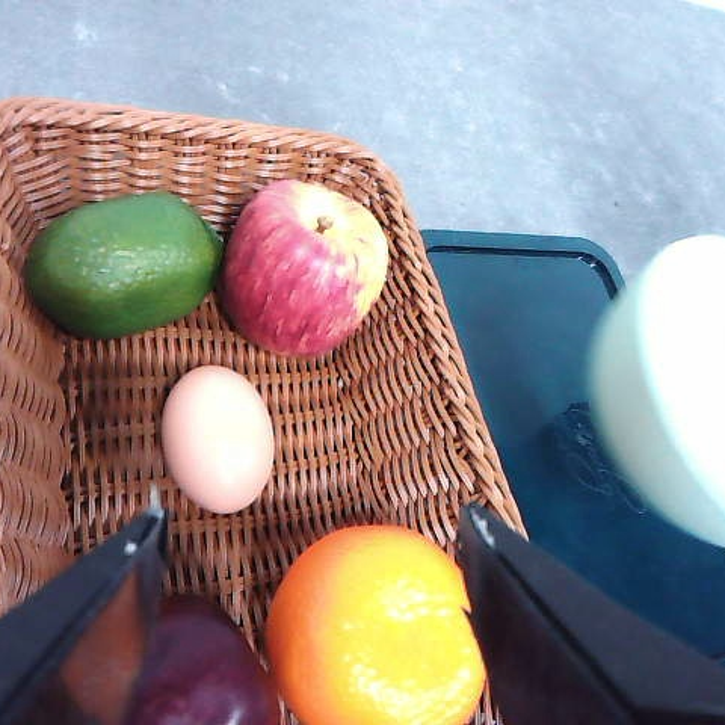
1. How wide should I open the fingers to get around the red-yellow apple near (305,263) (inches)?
About 2.6 inches
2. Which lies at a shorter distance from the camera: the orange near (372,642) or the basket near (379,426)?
The orange
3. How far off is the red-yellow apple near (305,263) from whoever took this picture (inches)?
About 10.8 inches
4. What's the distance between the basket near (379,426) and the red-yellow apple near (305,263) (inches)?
About 3.4 inches
